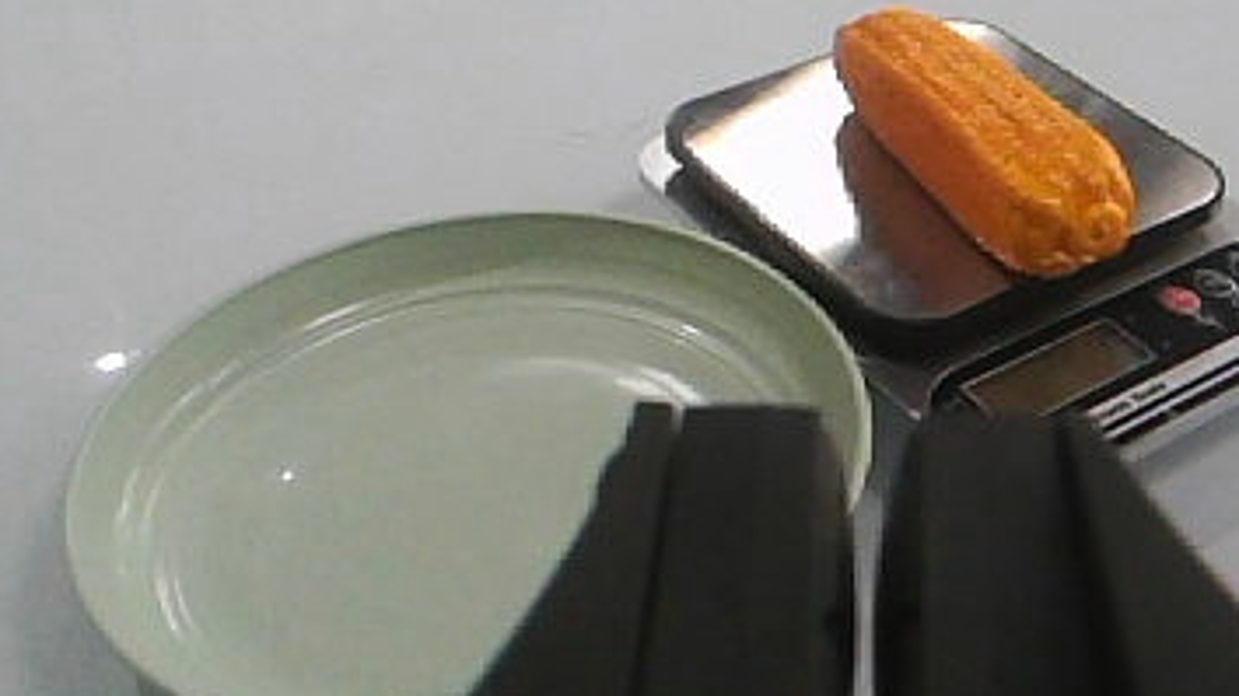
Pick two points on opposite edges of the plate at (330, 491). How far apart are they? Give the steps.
Actual size ≈ 19.4 cm
Edge pixels: (100, 624), (775, 277)
Apparent size = √((775 − 100)² + (624 − 277)²) = 759 px
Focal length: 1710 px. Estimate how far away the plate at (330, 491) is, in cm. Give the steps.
Depth = focal length × actual size ÷ apparent size = 1710 × 19.4 ÷ 759 = 43.7 cm
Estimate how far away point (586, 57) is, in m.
0.67
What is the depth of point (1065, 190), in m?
0.47
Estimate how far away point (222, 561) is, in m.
0.42
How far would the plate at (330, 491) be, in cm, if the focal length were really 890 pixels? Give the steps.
Depth = focal length × actual size ÷ apparent size = 890 × 19.4 ÷ 759 = 22.7 cm
